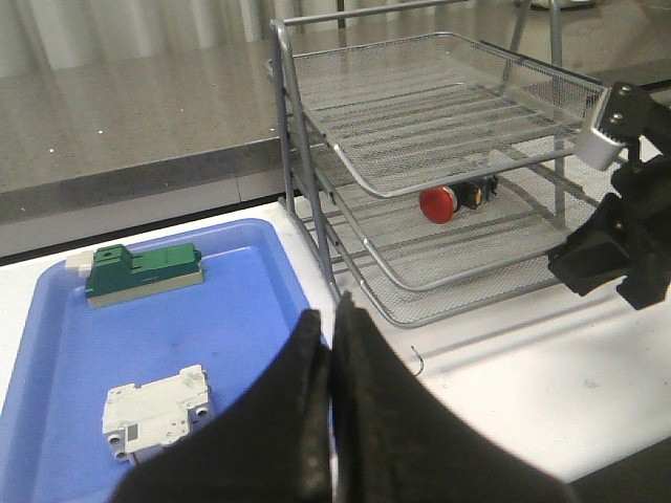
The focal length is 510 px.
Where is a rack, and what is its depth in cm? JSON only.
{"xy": [392, 119], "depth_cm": 53.7}
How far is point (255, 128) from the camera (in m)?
0.714
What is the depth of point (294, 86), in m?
0.472
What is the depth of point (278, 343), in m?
0.484
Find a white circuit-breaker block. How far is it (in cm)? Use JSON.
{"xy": [145, 418], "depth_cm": 38.1}
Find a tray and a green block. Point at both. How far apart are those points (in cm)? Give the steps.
Tray: at (427, 110), depth: about 55.2 cm
Green block: at (122, 277), depth: about 54.3 cm
Difference in the image plane: about 36.8 cm
Depth difference = 55.2 - 54.3 = 0.9 cm
Total distance = sqrt(difference in the image plane^2 + depth difference^2) = sqrt(36.8^2 + 0.9^2) = 36.8 cm
